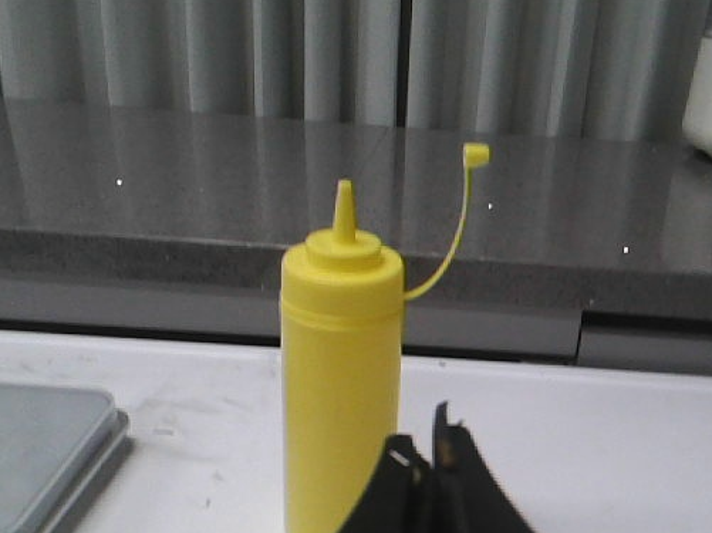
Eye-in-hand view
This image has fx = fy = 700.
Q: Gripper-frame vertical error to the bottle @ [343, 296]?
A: down: 4.5 cm
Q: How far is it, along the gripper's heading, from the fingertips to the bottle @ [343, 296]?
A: about 20.6 cm
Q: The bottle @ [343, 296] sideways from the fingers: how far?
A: left: 3.9 cm
